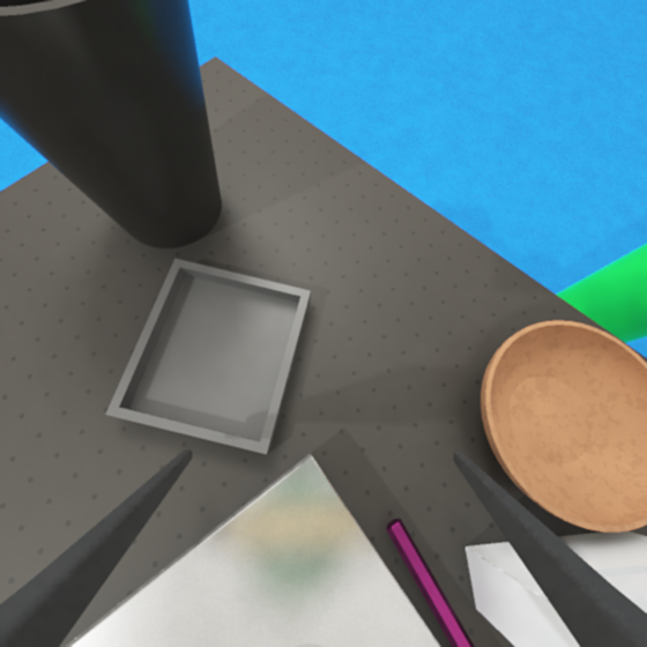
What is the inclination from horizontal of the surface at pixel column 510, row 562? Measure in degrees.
90

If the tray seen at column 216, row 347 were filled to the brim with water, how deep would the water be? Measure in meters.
0.009

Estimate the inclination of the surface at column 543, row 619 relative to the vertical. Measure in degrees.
0

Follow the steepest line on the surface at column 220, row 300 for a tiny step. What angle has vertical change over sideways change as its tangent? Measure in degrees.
0

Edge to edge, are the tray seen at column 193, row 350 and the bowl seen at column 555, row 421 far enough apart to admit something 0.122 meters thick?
no

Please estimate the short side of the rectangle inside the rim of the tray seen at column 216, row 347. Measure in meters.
0.061

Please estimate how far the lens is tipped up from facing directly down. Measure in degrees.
20

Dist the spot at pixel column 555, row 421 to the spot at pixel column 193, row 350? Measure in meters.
0.176

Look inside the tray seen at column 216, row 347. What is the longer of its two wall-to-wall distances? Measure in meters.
0.068

